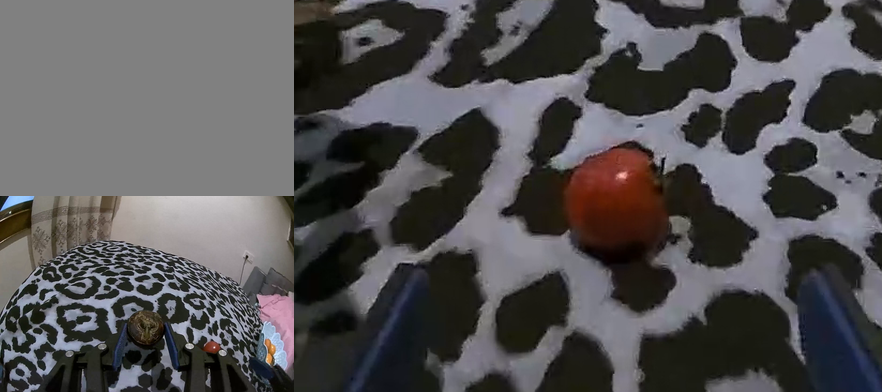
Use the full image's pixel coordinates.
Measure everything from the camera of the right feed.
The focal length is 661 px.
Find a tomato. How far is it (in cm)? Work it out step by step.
Location: (615, 205)
Endpoints: (597, 153), (631, 256)
Size in the image = sqrt((631 - 597)^2 + (256 - 153)^2) = 108 px
True size: about 3.1 cm
Distance = focal length * true size / size in the image = 661 * 3.1 / 108 = 19.0 cm
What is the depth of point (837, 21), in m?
0.253
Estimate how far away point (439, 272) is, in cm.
18.9
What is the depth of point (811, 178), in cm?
20.2
